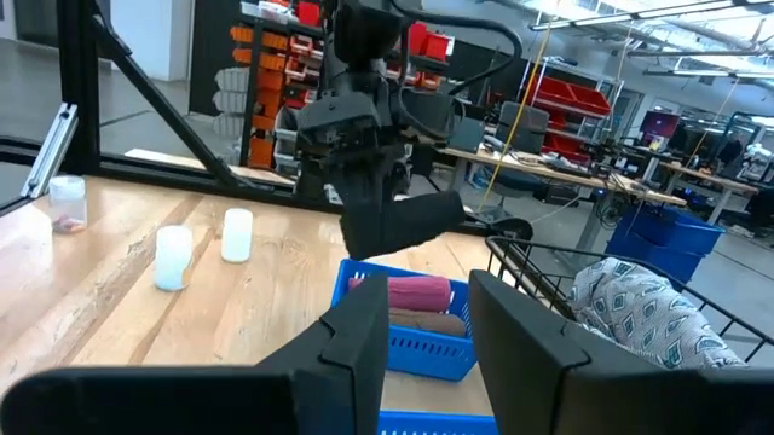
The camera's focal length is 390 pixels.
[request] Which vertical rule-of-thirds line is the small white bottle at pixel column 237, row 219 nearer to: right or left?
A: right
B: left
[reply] B: left
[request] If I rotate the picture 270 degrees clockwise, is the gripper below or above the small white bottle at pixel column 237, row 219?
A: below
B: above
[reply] B: above
